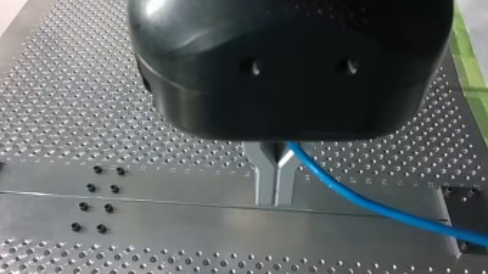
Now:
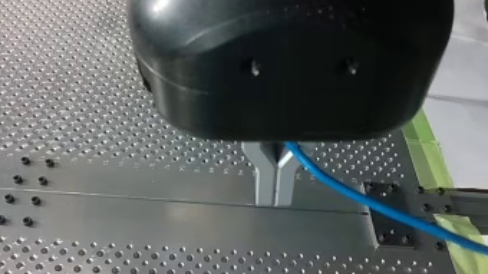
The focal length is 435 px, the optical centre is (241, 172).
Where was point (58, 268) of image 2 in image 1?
out of view
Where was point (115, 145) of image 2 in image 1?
[181, 152]
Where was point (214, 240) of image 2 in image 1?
[283, 247]
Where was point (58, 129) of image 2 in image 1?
[127, 138]
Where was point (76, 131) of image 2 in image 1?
[144, 139]
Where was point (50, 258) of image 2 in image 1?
[124, 265]
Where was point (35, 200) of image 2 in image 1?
[107, 207]
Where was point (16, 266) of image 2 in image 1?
[91, 272]
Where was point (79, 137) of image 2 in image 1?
[147, 145]
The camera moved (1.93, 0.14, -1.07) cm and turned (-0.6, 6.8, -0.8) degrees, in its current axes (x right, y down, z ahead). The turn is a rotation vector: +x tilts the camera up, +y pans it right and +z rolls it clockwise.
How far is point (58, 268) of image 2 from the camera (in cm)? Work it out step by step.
In image 1: out of view, so can't triangulate
Estimated depth ~ 47.6 cm
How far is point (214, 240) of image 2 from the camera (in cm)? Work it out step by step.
In image 1: (283, 247)
Lens distortion: small
With the camera's turn undone = (283, 247) rotated by (0.6, -6.8, 0.8) degrees = (230, 242)
Shift in x = 230 - 214 = 16 px
Pixels from centre = 230 - 241 = -11 px
Depth = (focal length * move right - pixels from centre * move ahead) / shift = (435 * 1.93 - (-11) * (-1.07)) / 16 = (839.55 - 11.77) / 16 = 827.78 / 16 = 51.7 cm
